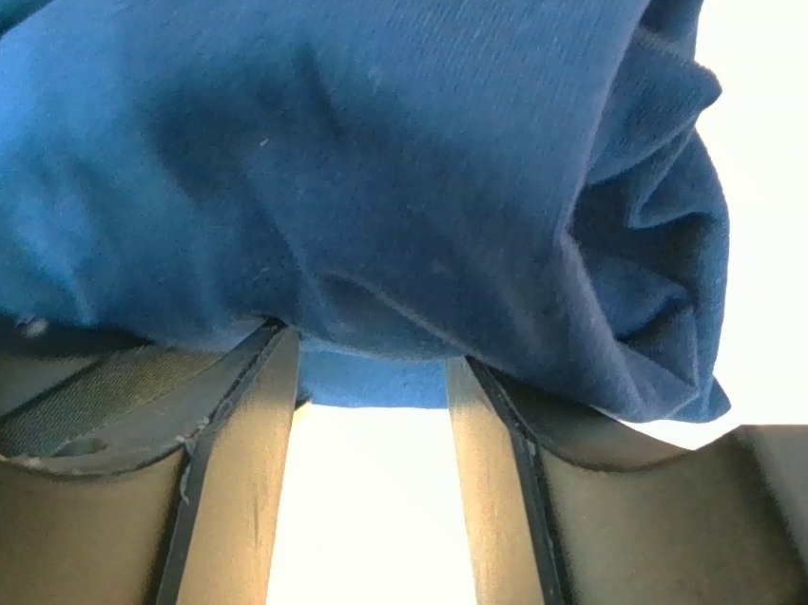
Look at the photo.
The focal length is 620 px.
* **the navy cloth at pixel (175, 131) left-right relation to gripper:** left
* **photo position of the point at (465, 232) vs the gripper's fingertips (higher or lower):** higher
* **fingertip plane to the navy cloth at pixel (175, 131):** 1 centimeter
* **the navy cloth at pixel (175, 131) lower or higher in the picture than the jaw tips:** higher
